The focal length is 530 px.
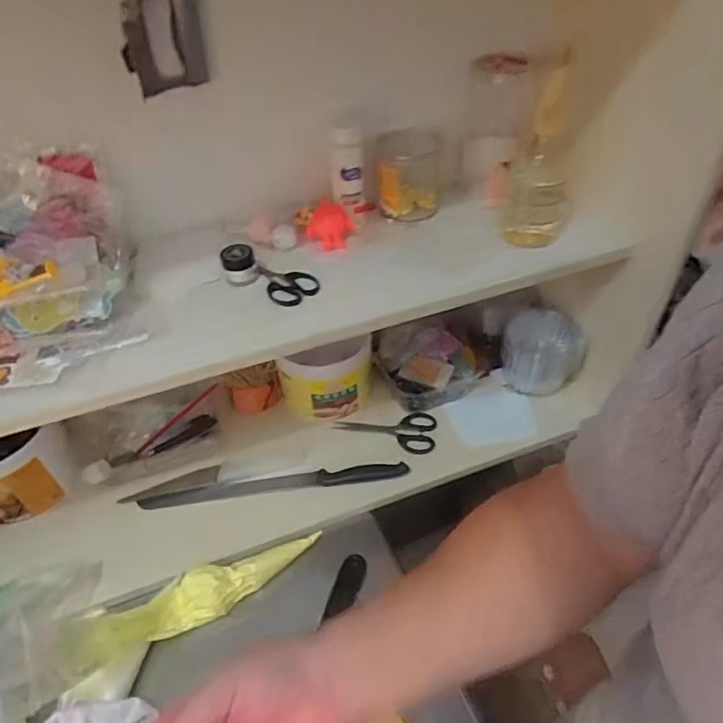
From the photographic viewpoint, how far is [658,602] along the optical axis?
0.27 metres

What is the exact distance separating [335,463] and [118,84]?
1.693 ft

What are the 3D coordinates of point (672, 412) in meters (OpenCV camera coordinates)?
(0.157, 0.026, 0.269)

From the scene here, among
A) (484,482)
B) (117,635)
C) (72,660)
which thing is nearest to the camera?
(72,660)

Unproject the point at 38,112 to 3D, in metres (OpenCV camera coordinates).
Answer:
(-0.375, -0.289, 0.616)

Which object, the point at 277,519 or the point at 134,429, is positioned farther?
the point at 134,429

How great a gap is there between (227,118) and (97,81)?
0.13m

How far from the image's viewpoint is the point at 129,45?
0.53 m

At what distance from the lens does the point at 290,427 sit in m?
0.81

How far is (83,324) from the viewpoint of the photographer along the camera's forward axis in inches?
22.39

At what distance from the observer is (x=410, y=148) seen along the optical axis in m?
0.67

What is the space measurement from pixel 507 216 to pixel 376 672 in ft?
1.71

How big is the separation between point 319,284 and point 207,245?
0.479ft

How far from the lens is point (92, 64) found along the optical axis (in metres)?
0.51

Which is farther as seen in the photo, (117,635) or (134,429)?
(134,429)

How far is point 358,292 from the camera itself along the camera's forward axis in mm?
600

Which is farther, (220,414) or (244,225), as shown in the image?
(220,414)

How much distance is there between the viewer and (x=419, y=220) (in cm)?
71.8

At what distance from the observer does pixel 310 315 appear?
0.57m

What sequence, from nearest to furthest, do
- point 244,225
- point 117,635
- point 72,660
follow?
point 72,660
point 117,635
point 244,225

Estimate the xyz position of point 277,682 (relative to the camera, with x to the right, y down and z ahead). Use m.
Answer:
(-0.048, 0.184, 0.303)

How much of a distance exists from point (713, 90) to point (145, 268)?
2.401ft

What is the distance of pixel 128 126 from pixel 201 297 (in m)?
0.23
